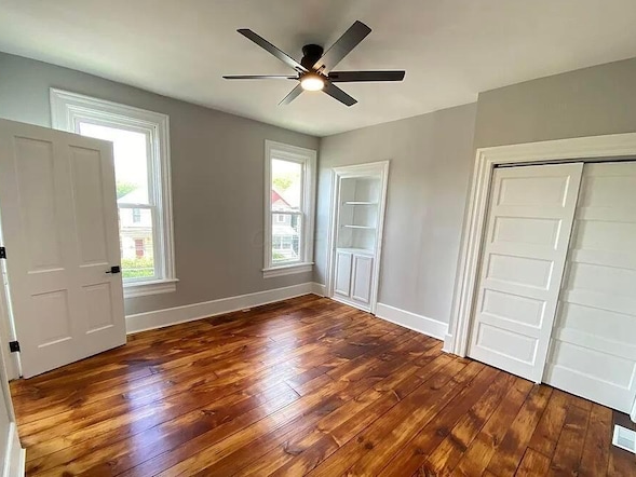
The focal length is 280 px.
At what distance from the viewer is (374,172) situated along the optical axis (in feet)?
12.8

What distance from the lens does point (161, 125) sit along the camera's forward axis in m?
3.08

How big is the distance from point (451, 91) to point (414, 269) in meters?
1.99

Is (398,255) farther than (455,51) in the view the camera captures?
Yes

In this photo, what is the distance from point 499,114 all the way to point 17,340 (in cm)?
448

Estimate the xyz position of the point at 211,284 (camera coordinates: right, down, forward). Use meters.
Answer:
(-1.41, 0.61, 3.67)

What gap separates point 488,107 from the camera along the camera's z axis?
2598mm

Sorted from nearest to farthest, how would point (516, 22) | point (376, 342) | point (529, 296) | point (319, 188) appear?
1. point (516, 22)
2. point (529, 296)
3. point (376, 342)
4. point (319, 188)

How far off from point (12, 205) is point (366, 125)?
3.73 m

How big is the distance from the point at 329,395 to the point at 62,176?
2838mm

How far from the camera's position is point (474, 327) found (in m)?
2.82

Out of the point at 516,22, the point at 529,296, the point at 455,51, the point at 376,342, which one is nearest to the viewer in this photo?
the point at 516,22

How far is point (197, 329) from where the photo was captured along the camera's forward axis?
3.26m

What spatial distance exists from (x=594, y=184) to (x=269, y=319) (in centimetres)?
349

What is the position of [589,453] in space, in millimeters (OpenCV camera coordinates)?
(1721, 1368, 1763)

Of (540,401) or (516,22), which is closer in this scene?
(516,22)

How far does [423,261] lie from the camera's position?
3.41 metres

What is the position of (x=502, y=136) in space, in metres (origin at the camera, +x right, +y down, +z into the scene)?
(1.68, -0.93, 2.53)

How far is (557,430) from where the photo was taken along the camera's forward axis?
76.7 inches

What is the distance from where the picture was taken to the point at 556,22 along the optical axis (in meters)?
1.65

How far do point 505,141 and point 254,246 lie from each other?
320 centimetres

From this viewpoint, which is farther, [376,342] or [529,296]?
[376,342]

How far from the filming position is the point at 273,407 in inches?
80.3
